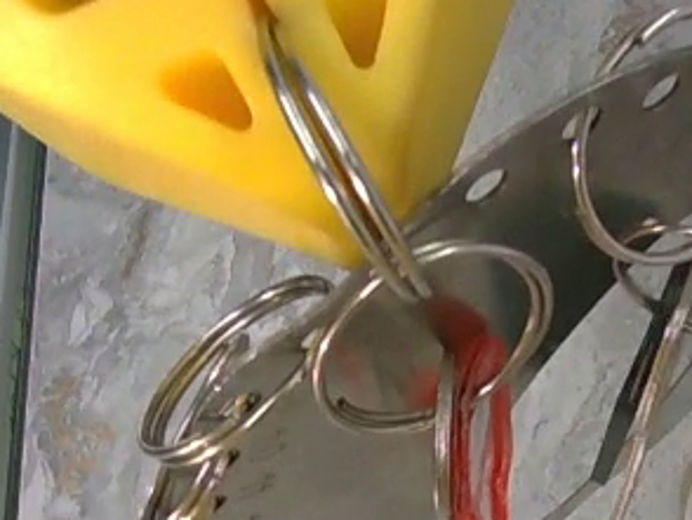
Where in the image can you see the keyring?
(448, 436)

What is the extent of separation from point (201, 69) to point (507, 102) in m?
0.256

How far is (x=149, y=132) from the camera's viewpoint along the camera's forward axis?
7.1 cm

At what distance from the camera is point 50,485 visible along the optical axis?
263 mm

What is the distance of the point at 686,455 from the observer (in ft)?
0.763

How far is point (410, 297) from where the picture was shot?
3.46 inches

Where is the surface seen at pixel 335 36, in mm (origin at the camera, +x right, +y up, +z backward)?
(0, 16, -70)

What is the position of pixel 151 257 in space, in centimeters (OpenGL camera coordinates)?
(-5.9, 0.0, -30.3)

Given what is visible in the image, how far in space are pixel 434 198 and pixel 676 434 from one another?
181 mm

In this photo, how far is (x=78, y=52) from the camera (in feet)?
0.231

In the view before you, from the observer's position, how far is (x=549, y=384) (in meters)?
0.252

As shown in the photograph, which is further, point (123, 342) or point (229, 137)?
point (123, 342)

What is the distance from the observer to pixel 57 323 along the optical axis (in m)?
0.295

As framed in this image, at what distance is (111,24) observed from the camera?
7.0cm

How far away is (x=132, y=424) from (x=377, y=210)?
0.215 metres

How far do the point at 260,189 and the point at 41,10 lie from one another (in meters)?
0.019

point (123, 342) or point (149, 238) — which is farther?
point (149, 238)

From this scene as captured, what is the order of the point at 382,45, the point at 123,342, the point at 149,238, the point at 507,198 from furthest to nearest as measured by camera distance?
1. the point at 149,238
2. the point at 123,342
3. the point at 507,198
4. the point at 382,45
